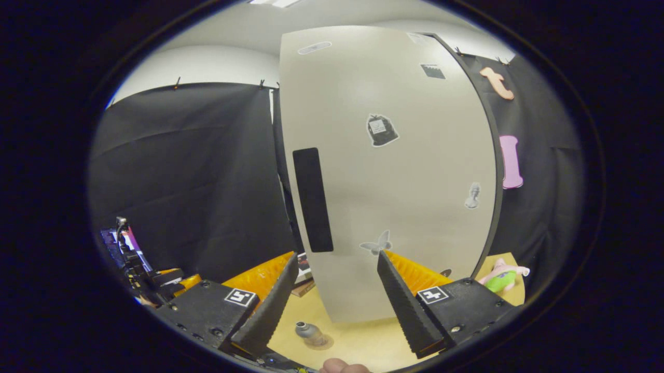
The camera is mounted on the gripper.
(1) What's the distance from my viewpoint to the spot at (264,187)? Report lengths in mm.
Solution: approximately 759 millimetres
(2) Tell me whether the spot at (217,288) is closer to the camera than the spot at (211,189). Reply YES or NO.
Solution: YES
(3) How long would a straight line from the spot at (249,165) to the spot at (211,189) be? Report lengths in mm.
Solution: approximately 294 millimetres
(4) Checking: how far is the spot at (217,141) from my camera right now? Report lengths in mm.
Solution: approximately 728 millimetres
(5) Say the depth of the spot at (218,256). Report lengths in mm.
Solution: approximately 730 millimetres
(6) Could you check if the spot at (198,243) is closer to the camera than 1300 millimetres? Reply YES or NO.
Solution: YES
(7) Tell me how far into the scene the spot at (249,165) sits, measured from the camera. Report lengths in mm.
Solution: approximately 716 millimetres
